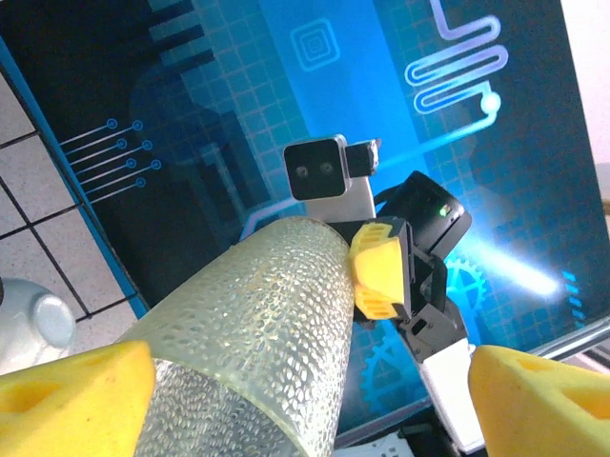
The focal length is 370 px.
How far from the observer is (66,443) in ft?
0.206

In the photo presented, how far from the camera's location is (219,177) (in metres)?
0.679

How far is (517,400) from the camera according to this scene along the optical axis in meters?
0.073

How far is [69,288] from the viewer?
49.4cm

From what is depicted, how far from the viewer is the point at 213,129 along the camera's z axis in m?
0.663

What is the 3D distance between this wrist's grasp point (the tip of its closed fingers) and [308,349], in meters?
0.018

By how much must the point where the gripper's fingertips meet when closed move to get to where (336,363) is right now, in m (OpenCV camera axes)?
(0.010, 0.011, 0.032)

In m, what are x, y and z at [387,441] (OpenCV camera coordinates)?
(0.109, 0.281, 0.484)

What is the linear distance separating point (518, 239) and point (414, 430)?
47.9 centimetres

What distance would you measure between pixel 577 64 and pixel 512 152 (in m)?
0.208

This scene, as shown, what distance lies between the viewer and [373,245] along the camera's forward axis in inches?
7.37

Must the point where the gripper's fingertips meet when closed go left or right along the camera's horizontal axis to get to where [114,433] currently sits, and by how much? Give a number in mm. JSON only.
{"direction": "left", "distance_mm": 41}

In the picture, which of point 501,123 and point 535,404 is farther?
point 501,123

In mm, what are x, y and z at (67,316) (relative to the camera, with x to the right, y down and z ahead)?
(-213, 79, 329)

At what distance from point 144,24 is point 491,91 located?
63.7 cm

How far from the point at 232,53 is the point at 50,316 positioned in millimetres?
511

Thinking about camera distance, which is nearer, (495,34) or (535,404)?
(535,404)

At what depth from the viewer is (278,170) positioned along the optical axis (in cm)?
68.9

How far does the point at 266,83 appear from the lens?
65.8 cm

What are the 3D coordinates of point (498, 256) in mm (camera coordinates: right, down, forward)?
(402, 60, 769)

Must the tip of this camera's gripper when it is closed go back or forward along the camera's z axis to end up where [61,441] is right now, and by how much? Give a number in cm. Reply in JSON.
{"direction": "back", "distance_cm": 3.1}

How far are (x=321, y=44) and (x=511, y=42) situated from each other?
35.9cm

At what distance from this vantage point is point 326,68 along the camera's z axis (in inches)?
26.14

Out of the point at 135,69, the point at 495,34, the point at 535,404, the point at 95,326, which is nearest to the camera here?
the point at 535,404

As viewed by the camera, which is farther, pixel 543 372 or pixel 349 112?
pixel 349 112

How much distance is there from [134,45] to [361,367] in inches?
29.30

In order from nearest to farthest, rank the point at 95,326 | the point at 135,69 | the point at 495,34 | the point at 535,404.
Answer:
the point at 535,404, the point at 95,326, the point at 135,69, the point at 495,34
